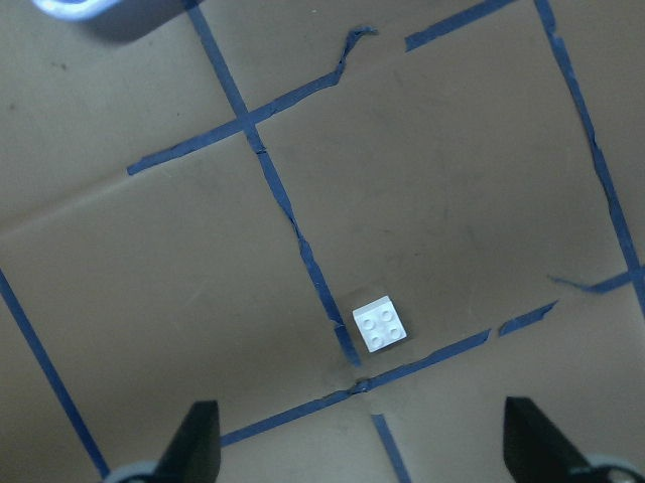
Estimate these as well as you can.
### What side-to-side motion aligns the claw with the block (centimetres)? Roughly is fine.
right: 3

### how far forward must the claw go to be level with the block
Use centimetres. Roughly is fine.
20

